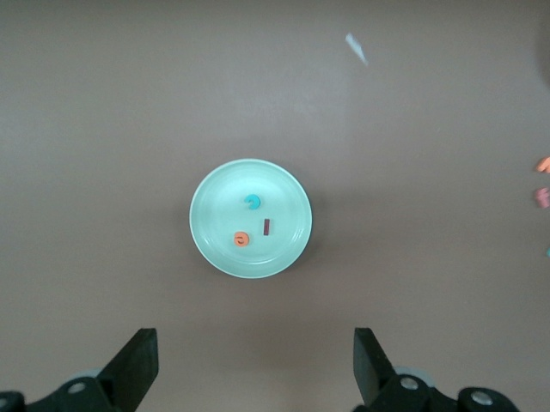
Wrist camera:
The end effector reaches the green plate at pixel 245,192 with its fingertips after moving 0.044 m to the left, 0.056 m up and 0.393 m forward.
